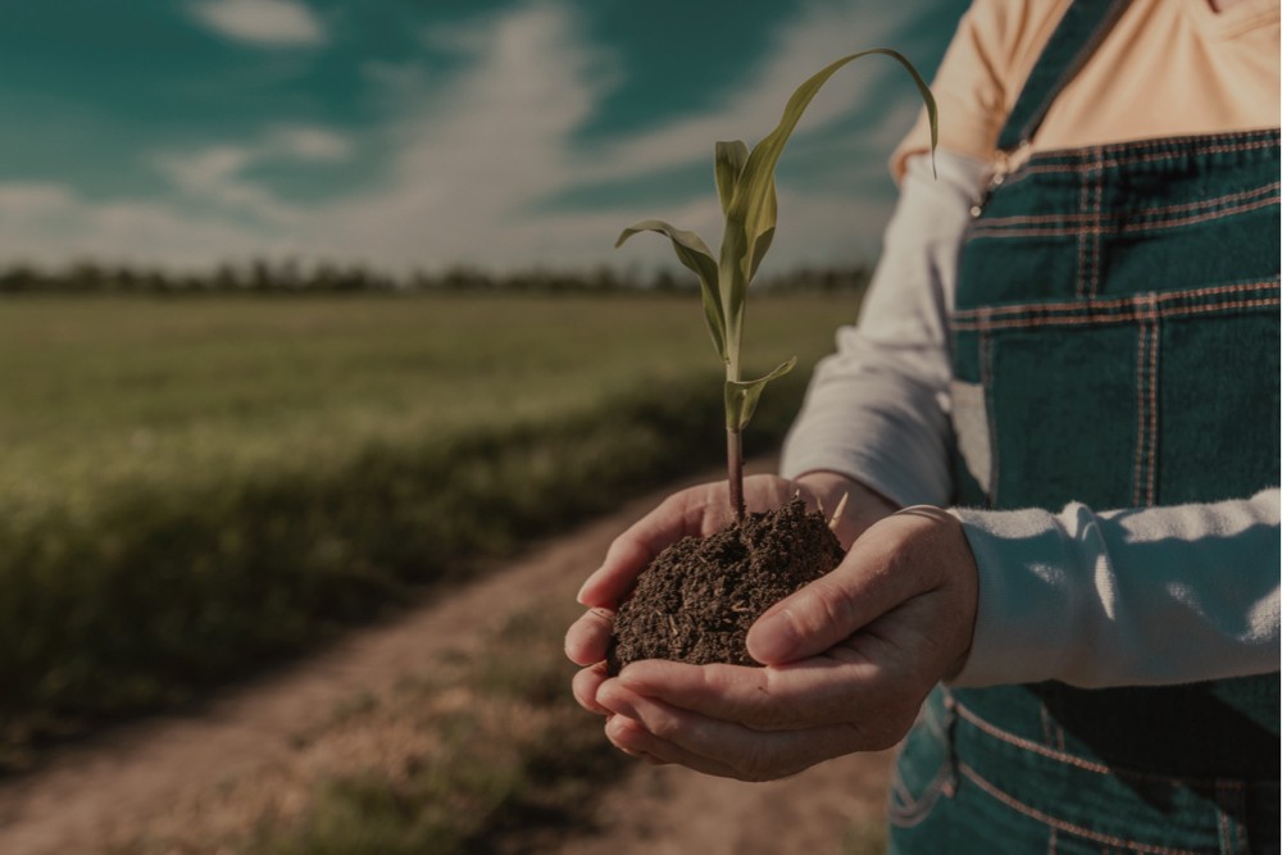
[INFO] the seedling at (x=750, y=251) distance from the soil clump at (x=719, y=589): 14 centimeters
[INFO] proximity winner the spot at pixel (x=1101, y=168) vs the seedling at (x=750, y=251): The seedling at (x=750, y=251)
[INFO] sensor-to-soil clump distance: 55 centimeters
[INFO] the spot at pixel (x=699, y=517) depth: 60 centimeters
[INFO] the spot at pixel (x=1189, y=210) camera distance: 61 centimeters
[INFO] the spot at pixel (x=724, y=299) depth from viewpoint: 54 centimeters
